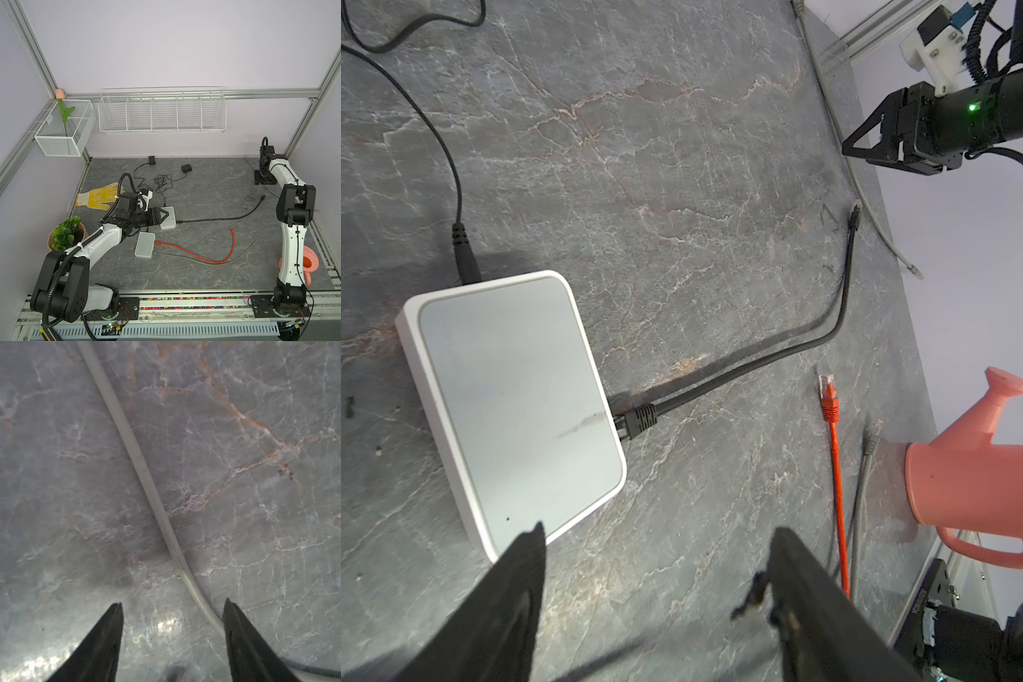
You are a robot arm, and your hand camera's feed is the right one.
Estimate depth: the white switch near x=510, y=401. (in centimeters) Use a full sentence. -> Judging by eye, the white switch near x=510, y=401 is 15.4 centimeters from the camera.
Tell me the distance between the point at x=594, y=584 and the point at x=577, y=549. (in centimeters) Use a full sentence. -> From the point at x=594, y=584 to the point at x=577, y=549 it is 2.0 centimeters.
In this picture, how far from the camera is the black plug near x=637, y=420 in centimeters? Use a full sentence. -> Seen from the camera, the black plug near x=637, y=420 lies at a depth of 20.7 centimeters.
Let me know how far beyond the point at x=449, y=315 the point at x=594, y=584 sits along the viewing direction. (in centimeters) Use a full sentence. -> The distance from the camera to the point at x=594, y=584 minus the distance to the point at x=449, y=315 comes out to 5.0 centimeters.
